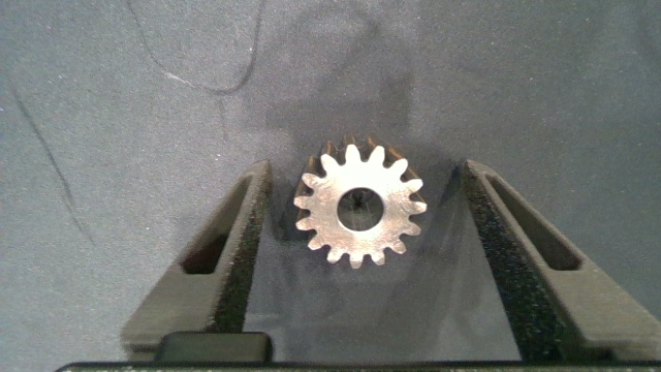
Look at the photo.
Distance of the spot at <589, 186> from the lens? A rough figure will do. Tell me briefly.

Seen from the camera, the spot at <589, 186> lies at a depth of 13 cm.

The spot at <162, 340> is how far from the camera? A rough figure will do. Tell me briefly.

Along the camera's viewing axis, the spot at <162, 340> is 6 cm out.

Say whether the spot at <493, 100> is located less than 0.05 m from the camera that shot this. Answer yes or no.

No

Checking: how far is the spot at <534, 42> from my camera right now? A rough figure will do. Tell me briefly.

The camera sees the spot at <534, 42> at a depth of 11 cm.

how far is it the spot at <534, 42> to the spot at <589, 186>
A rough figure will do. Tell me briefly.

The spot at <534, 42> and the spot at <589, 186> are 6 cm apart.

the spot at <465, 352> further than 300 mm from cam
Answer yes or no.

No

